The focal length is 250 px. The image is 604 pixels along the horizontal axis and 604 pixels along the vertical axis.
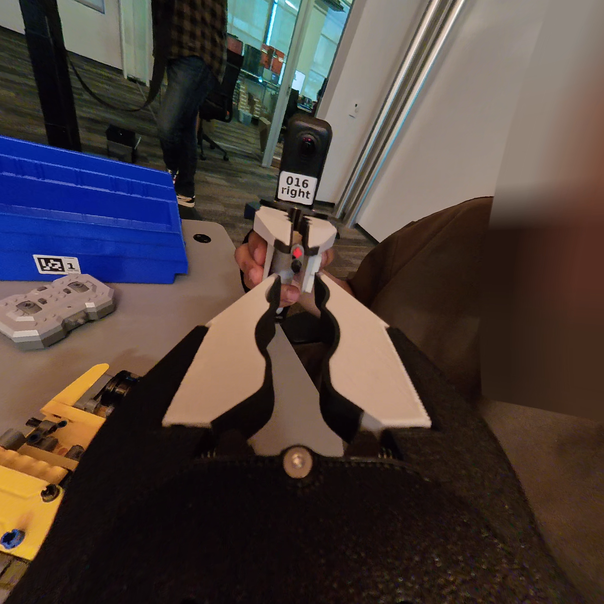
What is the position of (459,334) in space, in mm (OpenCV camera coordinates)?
(178, 37, 287)

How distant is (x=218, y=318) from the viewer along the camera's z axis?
9.9 cm

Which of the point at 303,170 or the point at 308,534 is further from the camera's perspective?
the point at 303,170

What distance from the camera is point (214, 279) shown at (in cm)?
45.5

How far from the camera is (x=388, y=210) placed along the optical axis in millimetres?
2805

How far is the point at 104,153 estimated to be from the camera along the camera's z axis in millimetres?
2240

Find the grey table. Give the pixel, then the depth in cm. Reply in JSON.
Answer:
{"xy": [147, 326], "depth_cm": 33.9}

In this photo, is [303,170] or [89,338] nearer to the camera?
[303,170]

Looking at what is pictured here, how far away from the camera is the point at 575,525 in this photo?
7.38 inches

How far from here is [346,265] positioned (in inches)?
93.18

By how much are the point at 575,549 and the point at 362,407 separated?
0.266 metres

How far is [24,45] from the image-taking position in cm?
382.5

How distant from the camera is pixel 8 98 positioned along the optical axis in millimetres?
2414

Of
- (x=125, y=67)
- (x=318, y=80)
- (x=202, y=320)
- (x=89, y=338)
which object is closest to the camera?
(x=89, y=338)

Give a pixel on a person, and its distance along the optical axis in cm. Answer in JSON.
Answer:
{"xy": [186, 82], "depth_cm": 146.9}

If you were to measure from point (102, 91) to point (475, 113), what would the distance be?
188.14 inches

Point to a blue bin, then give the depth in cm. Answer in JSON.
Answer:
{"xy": [85, 213], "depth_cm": 45.4}

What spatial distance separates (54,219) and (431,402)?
390mm

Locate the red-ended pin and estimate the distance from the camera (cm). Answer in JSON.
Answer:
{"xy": [298, 254], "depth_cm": 14.6}

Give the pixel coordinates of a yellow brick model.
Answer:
(40, 458)

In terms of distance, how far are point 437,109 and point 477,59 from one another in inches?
14.84

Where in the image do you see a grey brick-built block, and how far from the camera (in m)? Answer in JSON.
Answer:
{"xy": [55, 307], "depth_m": 0.276}

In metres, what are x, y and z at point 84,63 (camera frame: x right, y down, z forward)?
(-3.785, -4.152, 4.410)
